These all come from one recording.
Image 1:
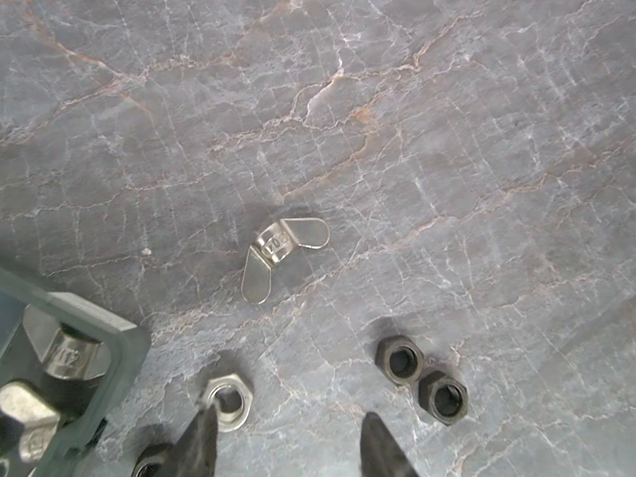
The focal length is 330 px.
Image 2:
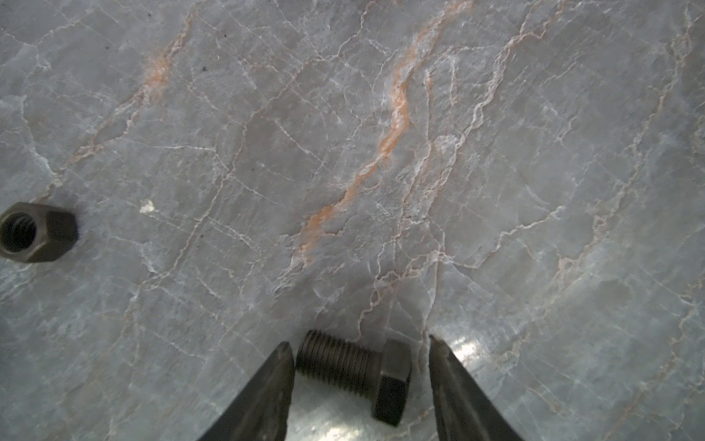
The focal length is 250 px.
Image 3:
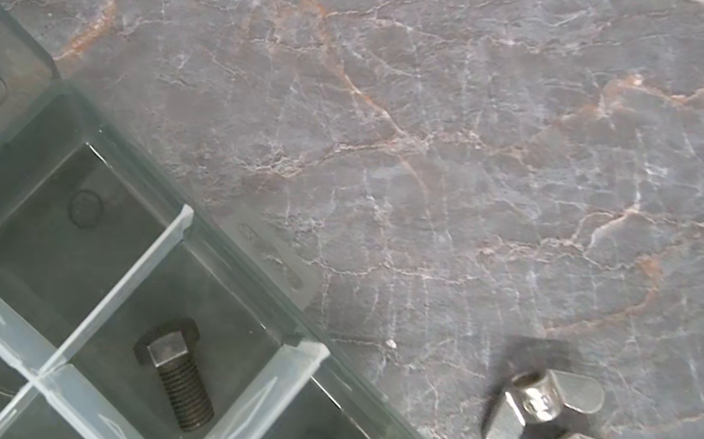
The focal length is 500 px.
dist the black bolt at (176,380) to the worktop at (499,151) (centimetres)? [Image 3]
The distance is about 19.0 cm.
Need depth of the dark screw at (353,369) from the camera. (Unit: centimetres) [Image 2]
9.0 cm, roughly.
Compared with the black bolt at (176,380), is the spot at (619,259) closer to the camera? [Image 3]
Nope
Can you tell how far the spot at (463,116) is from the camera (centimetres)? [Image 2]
Depth: 11.1 cm.
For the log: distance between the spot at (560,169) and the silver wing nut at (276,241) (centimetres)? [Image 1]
Around 18.0 cm, point to point.
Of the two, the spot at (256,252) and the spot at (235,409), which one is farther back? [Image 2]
The spot at (256,252), it's more distant.
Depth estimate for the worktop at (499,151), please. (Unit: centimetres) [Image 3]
Around 27.7 cm.
